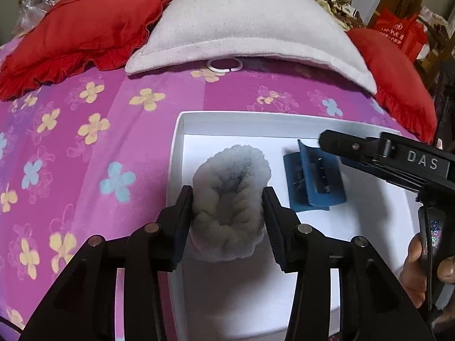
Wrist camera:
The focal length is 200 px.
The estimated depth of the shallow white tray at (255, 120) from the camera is 18.8 centimetres.
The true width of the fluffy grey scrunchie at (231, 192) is 3.9 centimetres.
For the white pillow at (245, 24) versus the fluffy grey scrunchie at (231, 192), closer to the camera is the fluffy grey scrunchie.
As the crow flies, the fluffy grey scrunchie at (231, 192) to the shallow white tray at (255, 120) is 8.9 centimetres.
